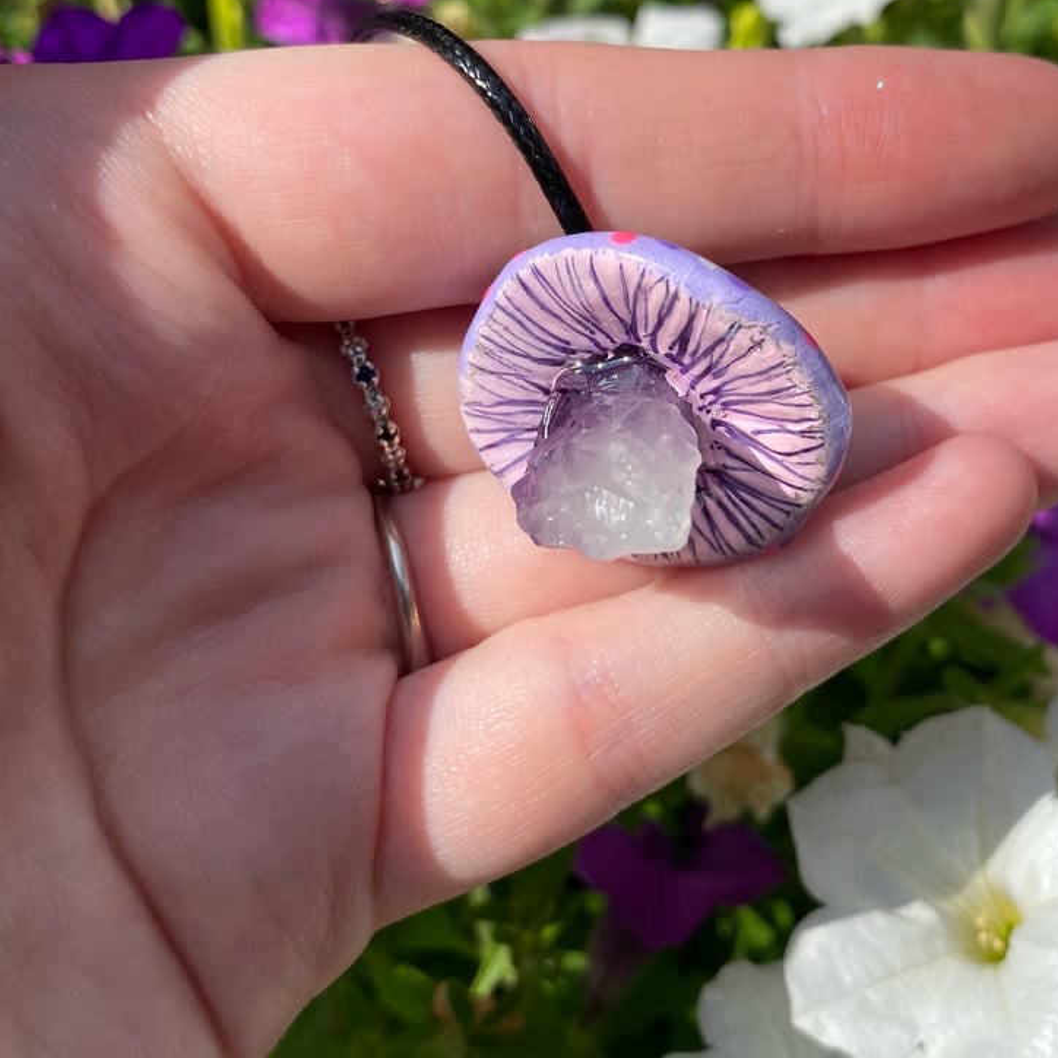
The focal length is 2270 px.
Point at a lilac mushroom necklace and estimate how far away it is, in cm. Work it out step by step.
Position in the image: (634, 376)
Endpoints: (363, 25), (770, 547)
Apparent span = √((770 − 363)² + (547 − 25)²) = 662 px
Physical span ≈ 5.1 cm
Distance from the camera = focal length × physical span ÷ apparent span = 2270 × 5.1 ÷ 662 = 17.5 cm
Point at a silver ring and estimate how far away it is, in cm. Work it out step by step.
Position in the image: (401, 586)
Endpoints: (379, 485), (418, 668)
Apparent span = √((418 − 379)² + (668 − 485)²) = 187 px
Physical span ≈ 1.7 cm
Distance from the camera = focal length × physical span ÷ apparent span = 2270 × 1.7 ÷ 187 = 20.6 cm
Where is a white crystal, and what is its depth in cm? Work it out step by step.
Position in the image: (613, 478)
Endpoints: (522, 528), (694, 430)
Apparent span = √((694 − 522)² + (528 − 430)²) = 198 px
Physical span ≈ 1.5 cm
Distance from the camera = focal length × physical span ÷ apparent span = 2270 × 1.5 ÷ 198 = 17.2 cm
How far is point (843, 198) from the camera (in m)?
0.203
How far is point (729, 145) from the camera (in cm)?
20.1
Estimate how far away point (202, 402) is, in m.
0.192
